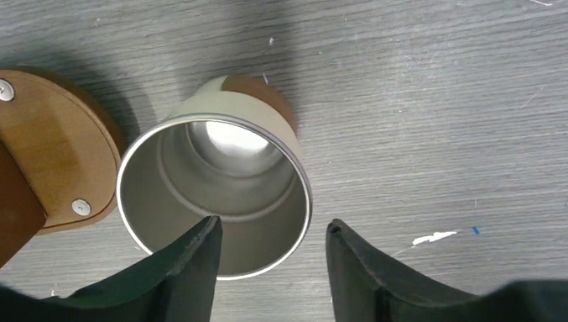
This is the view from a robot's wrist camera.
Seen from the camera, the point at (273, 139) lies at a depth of 13.1 centimetres.
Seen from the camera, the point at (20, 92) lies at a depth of 18.8 centimetres.
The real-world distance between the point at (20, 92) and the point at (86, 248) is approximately 13.3 centimetres.
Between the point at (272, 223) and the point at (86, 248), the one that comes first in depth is the point at (272, 223).
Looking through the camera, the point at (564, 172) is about 21.9 centimetres away.
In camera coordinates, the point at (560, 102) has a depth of 20.1 centimetres.
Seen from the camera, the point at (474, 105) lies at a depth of 20.4 centimetres.
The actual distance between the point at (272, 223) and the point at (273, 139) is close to 5.8 centimetres.
